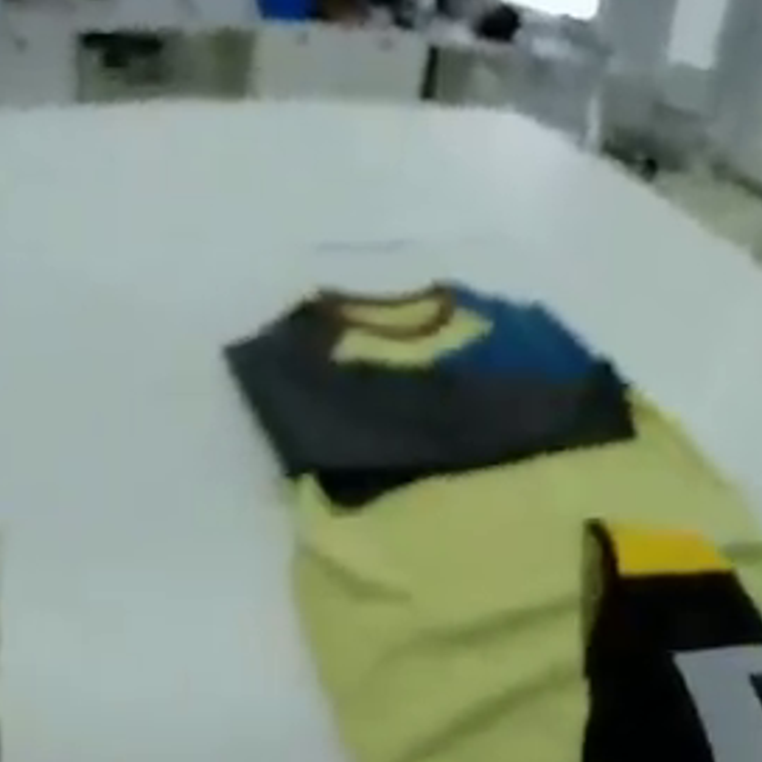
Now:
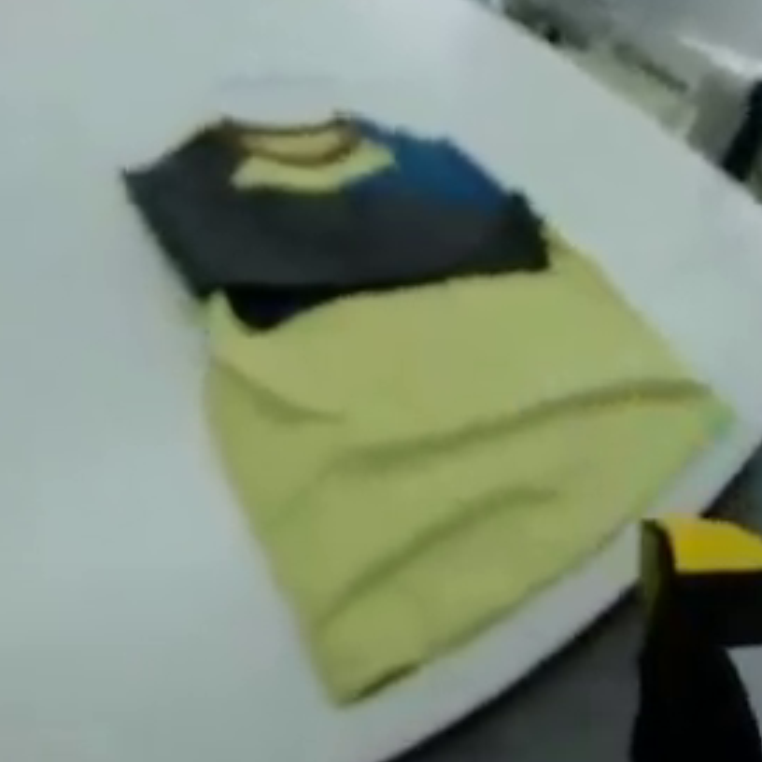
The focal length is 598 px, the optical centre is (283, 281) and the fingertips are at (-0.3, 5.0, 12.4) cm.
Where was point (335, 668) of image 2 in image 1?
out of view
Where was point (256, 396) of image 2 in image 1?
[339, 576]
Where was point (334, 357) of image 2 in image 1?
[417, 536]
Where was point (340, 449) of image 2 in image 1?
[415, 627]
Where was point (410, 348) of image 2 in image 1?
[491, 528]
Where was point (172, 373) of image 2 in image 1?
[256, 550]
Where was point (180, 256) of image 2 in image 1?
[275, 433]
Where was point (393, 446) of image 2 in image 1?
[466, 625]
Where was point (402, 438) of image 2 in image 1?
[475, 617]
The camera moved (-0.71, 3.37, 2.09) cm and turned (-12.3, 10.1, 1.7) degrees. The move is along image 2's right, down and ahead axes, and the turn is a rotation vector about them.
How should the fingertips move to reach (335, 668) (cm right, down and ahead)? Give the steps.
In image 1: out of view, so can't triangulate
Depth by eye ≈ 21.5 cm
Right of the camera ≈ 2.2 cm
Down from the camera ≈ 16.5 cm
Offset = (right, down, depth) - fingertips = (2.2, 16.5, 21.5) - (-0.3, 5.0, 12.4) = (2.5, 11.5, 9.1) cm
Between the fingers? no
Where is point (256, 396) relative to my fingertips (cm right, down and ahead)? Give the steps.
In image 1: (339, 576)
Lens distortion: too large to triangulate
Depth by eye ≈ 31.1 cm
Right of the camera = (x - centre x) · depth / focal length = (256 - 283) · 31.1 / 598 = -1.4 cm
Down from the camera = (y - centre y) · depth / focal length = (396 - 281) · 31.1 / 598 = 6.0 cm
Offset = (right, down, depth) - fingertips = (-1.4, 6.0, 31.1) - (-0.3, 5.0, 12.4) = (-1.1, 1.0, 18.7) cm
Between the fingers? no
